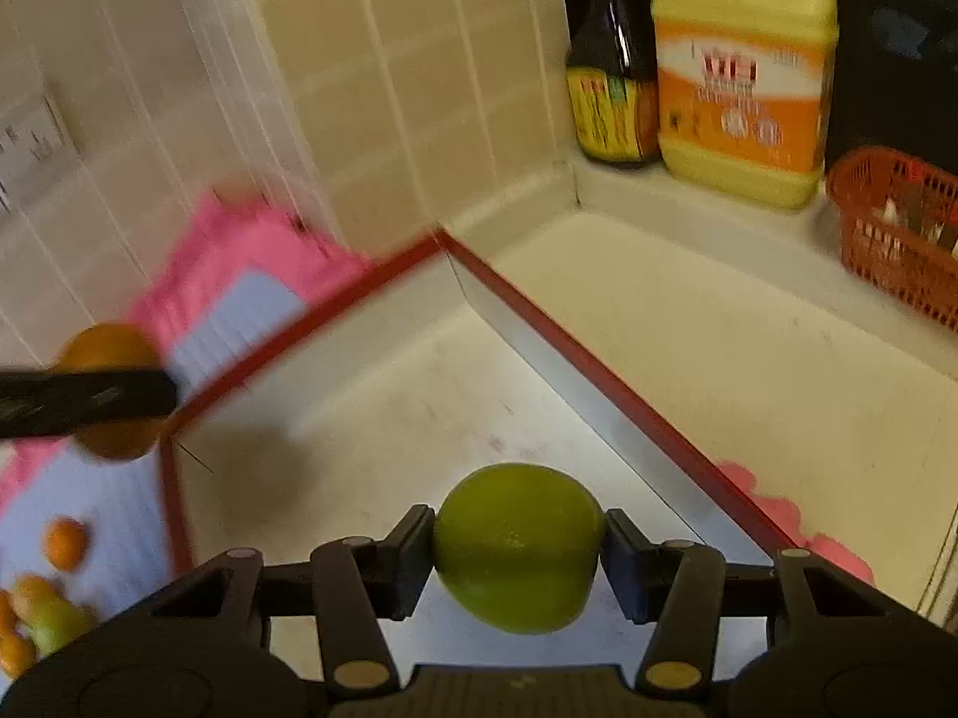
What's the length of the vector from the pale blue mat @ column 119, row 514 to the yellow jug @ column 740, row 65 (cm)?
56.7 cm
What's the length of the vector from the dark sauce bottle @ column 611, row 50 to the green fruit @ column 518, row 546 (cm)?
41.6 cm
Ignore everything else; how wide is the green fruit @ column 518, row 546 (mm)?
41 mm
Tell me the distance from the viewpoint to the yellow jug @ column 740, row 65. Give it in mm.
314 mm
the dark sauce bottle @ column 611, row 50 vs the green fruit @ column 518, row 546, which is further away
the dark sauce bottle
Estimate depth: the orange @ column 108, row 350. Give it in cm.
15.9 cm
